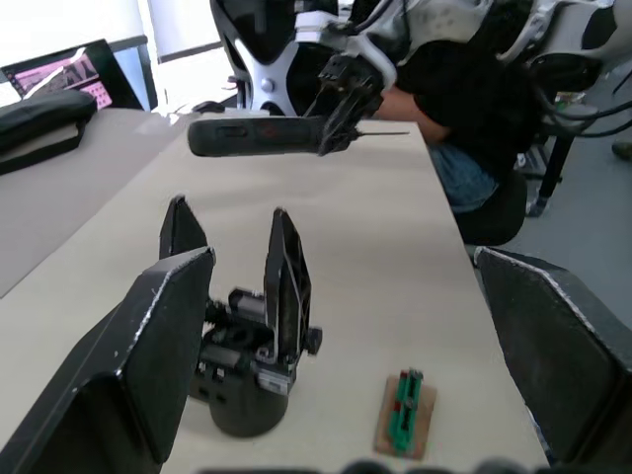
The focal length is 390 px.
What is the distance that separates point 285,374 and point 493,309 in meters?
0.12

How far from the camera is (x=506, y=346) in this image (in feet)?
0.29

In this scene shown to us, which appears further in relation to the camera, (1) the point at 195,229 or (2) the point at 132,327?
(1) the point at 195,229

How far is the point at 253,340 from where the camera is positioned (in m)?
0.20

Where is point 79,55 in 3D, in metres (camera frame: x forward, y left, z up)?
(0.965, 0.577, 0.425)

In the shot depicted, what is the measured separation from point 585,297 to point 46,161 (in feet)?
2.13

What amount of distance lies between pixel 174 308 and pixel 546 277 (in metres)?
0.07

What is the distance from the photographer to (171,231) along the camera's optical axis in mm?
173

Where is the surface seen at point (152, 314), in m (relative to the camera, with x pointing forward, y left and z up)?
(0.066, 0.027, -0.014)

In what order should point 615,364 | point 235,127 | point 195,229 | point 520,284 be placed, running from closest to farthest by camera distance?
point 615,364 < point 520,284 < point 195,229 < point 235,127

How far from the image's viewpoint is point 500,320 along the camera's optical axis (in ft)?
0.30

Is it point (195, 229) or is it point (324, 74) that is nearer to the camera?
point (195, 229)

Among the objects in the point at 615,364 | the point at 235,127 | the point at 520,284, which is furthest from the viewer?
the point at 235,127

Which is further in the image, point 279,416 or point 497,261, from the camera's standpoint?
point 279,416

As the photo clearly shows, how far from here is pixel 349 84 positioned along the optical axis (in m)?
0.35

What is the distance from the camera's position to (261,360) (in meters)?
0.19

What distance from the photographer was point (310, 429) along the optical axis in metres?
0.23

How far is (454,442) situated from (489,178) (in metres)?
0.90

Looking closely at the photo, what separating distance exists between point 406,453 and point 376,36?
32.8cm

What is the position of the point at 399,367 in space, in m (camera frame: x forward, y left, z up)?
(0.261, -0.057, -0.093)

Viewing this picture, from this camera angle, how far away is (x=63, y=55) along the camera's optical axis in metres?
0.92

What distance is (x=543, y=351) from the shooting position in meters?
0.07

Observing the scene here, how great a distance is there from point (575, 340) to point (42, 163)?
649 millimetres
